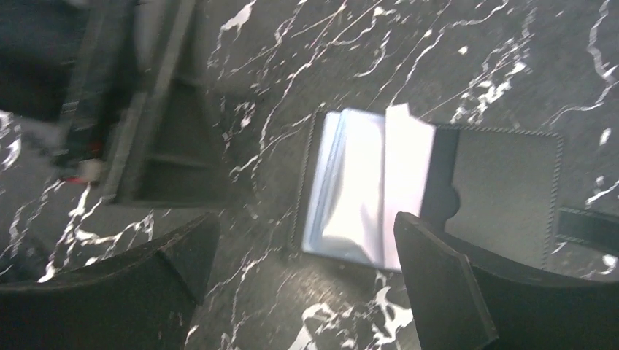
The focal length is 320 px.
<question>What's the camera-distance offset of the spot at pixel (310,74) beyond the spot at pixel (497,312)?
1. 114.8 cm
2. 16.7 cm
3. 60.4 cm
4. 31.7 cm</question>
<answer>2</answer>
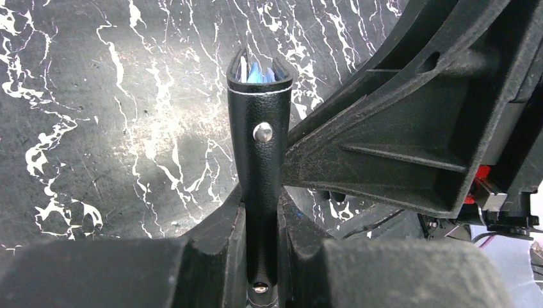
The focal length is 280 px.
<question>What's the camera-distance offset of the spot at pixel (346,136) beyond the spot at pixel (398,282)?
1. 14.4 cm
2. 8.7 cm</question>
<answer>2</answer>
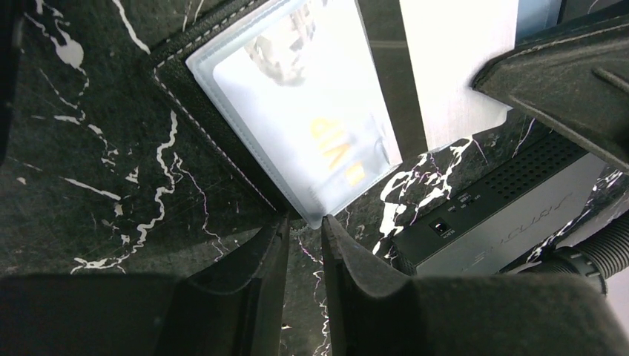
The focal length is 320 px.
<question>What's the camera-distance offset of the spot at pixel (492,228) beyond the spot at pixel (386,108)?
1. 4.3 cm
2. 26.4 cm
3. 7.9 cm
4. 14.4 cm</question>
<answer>3</answer>
